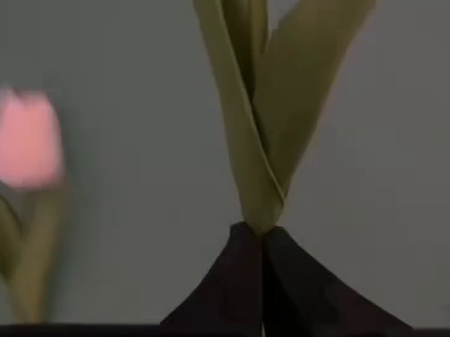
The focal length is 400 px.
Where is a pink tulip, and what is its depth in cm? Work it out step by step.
Pixel: (20, 140)
Edges: (22, 91), (22, 187)
Apparent span = 187 - 91 = 96 px
Actual span ≈ 5.2 cm
Depth = focal length × actual span / apparent span = 400 × 5.2 / 96 = 21.7 cm
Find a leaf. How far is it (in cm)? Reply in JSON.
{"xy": [1, 220], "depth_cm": 21.4}
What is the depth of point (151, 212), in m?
0.21
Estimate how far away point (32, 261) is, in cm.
21.2
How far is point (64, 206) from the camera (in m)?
0.21
